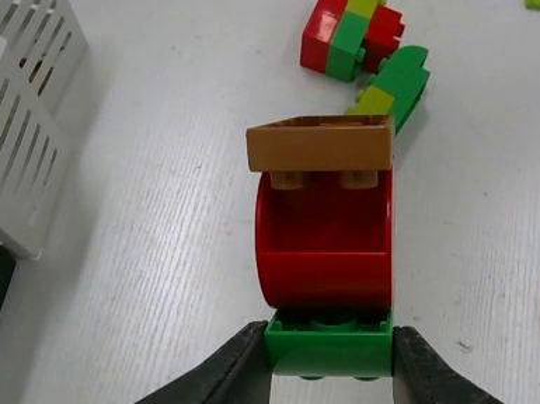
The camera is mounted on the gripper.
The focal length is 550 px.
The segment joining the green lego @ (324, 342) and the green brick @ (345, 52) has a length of 28.7 centimeters.
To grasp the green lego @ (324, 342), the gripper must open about 1.6 centimeters.
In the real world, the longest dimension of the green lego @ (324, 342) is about 3.0 centimeters.
